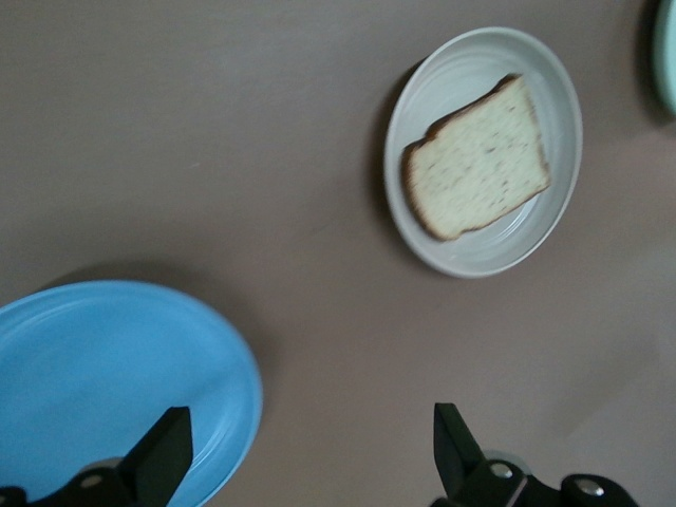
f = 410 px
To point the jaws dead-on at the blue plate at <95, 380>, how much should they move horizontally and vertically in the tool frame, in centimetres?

You'd move 16.1 cm left and 3.4 cm down.

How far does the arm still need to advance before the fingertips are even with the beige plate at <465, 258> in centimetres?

20.6 cm along the approach axis.

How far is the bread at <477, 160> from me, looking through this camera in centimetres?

Around 34.4 cm.

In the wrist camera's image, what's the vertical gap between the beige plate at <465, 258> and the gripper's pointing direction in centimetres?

Jog 4.4 cm up.

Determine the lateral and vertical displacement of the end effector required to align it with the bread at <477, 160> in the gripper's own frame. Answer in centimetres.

Move 12.5 cm right and 12.8 cm up.

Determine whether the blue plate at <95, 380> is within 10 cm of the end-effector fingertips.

No

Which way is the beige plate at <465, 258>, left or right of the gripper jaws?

Right, judging by the image.

